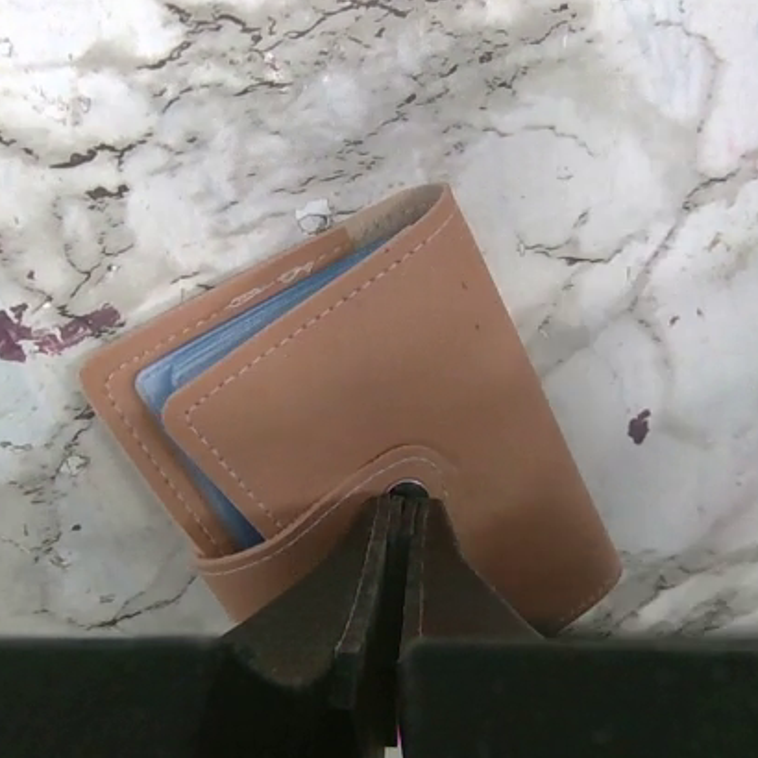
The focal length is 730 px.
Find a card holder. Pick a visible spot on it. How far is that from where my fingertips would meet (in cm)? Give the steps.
Where the fingertips would meet: at (403, 515), depth ≈ 14.9 cm
Card holder: at (350, 368), depth ≈ 13.5 cm
Ahead = object depth − fingertip depth = 13.5 − 14.9 = -1.4 cm
Right of the fingertips ≈ -0.9 cm
Down from the fingertips ≈ -2.9 cm
Straight-line distance = √(ahead² + right² + down²) = √((-1.4)² + (-0.9)² + (-2.9)²) = 3.3 cm
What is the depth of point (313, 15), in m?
0.126
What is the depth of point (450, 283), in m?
0.140
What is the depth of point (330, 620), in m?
0.084
